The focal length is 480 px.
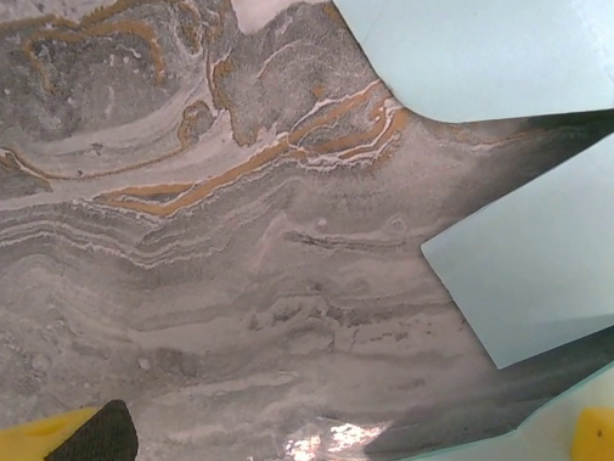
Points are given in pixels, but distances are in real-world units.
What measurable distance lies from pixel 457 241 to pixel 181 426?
0.079 m

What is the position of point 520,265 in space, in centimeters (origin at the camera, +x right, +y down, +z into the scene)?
(4.8, 0.8, 10.3)

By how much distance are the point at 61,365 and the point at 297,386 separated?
0.182 ft

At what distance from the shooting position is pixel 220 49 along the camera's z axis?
0.106 m

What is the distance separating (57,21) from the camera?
107 millimetres

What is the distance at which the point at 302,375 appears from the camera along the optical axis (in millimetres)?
112

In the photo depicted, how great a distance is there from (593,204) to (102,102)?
107mm

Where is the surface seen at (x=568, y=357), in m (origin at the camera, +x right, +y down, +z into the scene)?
(0.063, 0.030, 0.108)

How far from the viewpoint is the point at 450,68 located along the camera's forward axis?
99 mm

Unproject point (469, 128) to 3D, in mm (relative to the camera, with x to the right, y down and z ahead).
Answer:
(36, -23, 105)

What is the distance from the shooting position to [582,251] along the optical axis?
97mm

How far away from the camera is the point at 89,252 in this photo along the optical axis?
4.38 inches

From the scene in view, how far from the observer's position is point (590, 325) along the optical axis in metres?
0.099

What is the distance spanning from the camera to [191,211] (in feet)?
0.359

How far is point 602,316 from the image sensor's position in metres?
0.098

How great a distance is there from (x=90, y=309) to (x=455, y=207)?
0.087m

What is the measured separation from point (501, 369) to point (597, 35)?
0.244 feet

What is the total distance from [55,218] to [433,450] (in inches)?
4.09
